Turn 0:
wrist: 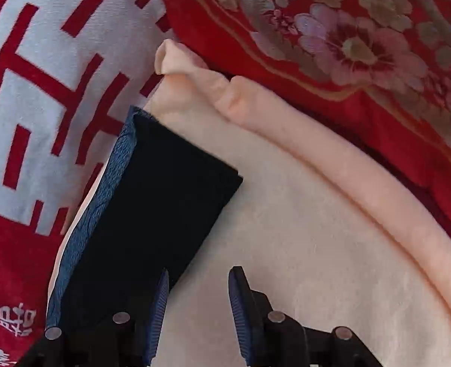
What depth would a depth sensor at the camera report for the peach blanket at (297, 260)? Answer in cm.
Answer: 12.6
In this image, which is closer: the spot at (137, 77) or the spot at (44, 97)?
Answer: spot at (44, 97)
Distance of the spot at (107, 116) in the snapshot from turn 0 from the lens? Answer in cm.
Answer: 20.9
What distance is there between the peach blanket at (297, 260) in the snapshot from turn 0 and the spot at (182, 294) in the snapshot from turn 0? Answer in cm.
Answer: 8.1
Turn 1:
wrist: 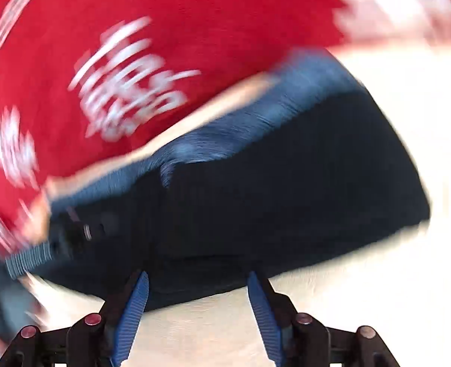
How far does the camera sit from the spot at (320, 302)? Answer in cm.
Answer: 13.0
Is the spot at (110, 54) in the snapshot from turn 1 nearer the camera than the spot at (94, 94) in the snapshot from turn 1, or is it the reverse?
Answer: spot at (110, 54) in the snapshot from turn 1
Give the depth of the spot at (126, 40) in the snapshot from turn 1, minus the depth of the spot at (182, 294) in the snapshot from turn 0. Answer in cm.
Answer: 3.5
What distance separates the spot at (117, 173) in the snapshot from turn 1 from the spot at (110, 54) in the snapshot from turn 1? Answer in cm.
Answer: 16.5
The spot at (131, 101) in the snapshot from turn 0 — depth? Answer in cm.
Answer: 21.7
